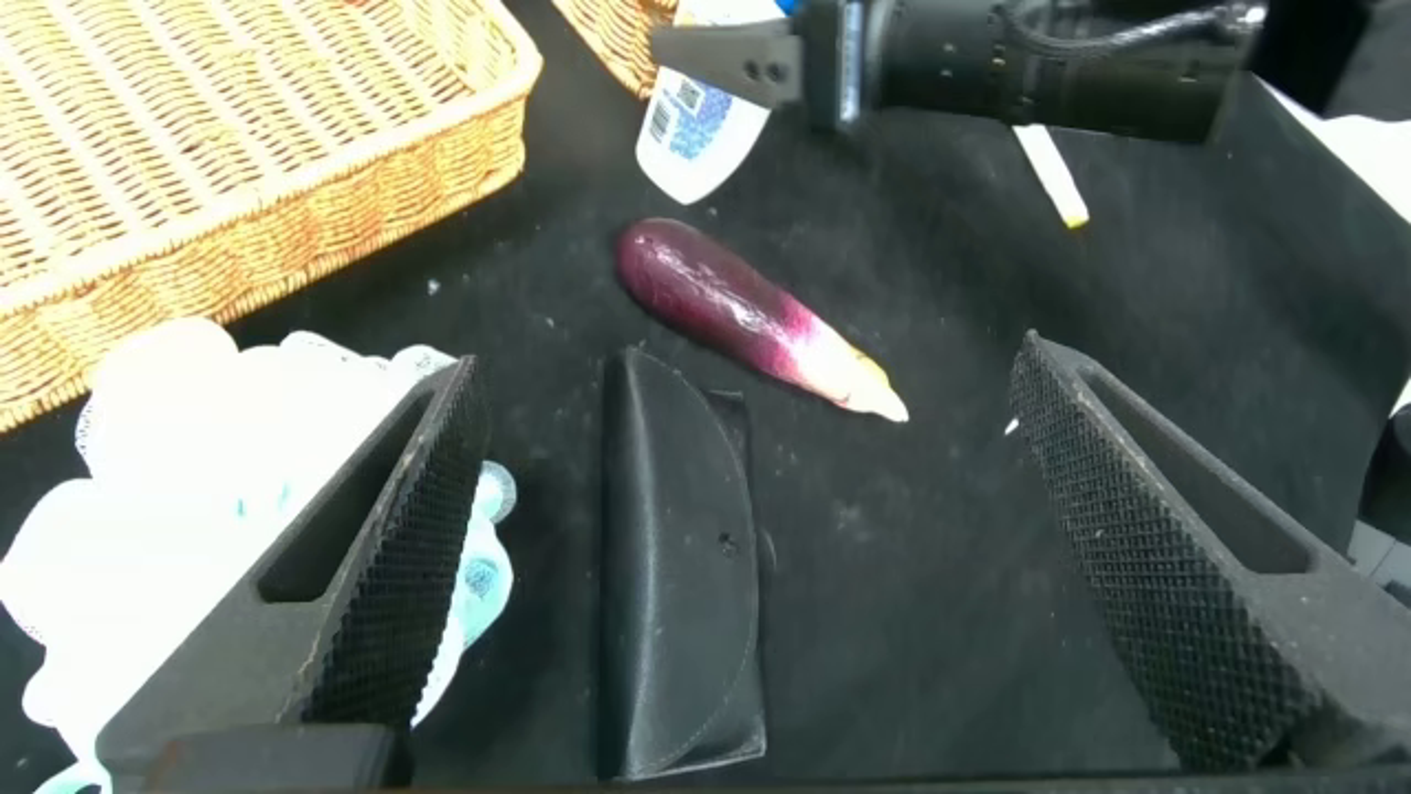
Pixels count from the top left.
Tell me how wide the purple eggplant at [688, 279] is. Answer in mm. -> 40mm
